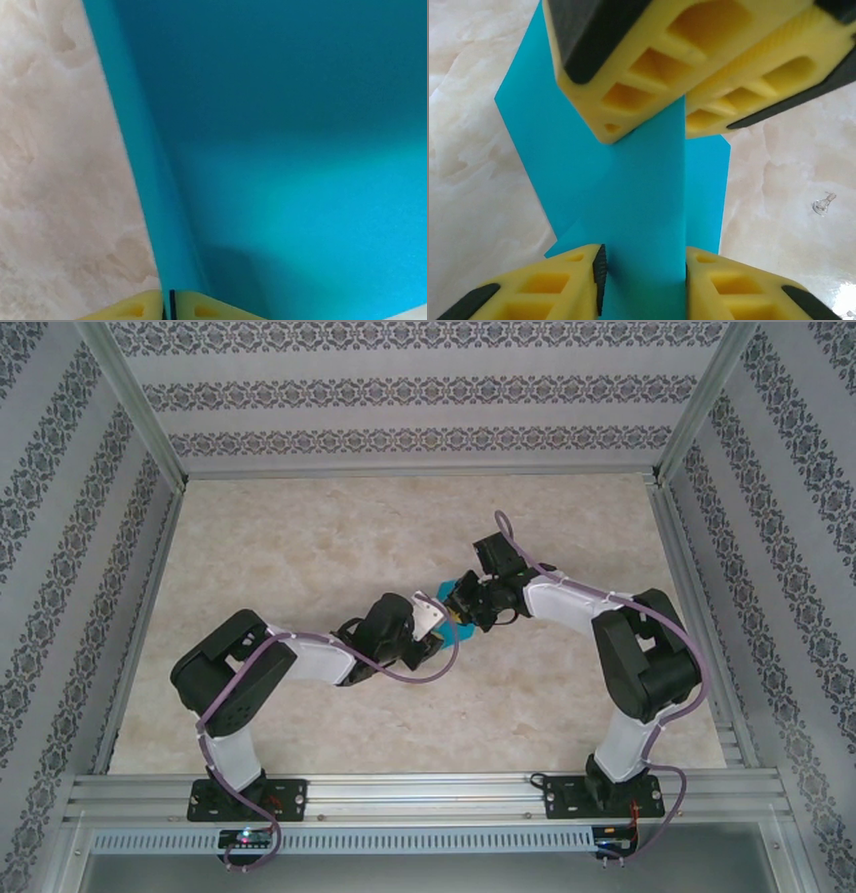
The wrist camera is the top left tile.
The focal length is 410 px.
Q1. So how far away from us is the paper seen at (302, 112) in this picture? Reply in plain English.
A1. The depth of the paper seen at (302, 112) is 4.2 inches.

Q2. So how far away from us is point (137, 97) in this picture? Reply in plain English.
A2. The depth of point (137, 97) is 5.1 inches.

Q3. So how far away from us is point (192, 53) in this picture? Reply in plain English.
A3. The depth of point (192, 53) is 4.5 inches.

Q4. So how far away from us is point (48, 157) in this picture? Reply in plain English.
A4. The depth of point (48, 157) is 7.7 inches.

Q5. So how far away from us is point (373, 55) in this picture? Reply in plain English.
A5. The depth of point (373, 55) is 3.7 inches.

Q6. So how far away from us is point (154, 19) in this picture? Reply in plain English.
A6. The depth of point (154, 19) is 4.5 inches.

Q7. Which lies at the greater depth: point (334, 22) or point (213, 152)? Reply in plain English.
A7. Of point (334, 22) and point (213, 152), the one farther from the camera is point (213, 152).

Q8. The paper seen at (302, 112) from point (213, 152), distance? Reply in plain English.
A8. From the paper seen at (302, 112) to point (213, 152) it is 1.2 inches.

